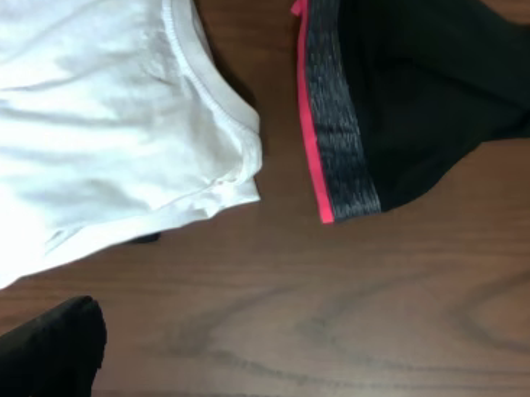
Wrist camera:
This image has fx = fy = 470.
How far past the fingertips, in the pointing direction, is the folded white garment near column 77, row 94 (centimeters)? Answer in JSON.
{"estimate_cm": 21.9}
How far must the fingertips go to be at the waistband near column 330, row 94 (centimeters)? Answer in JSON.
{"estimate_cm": 27.9}
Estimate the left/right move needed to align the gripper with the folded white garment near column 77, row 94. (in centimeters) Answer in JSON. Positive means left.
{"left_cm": 16.2}
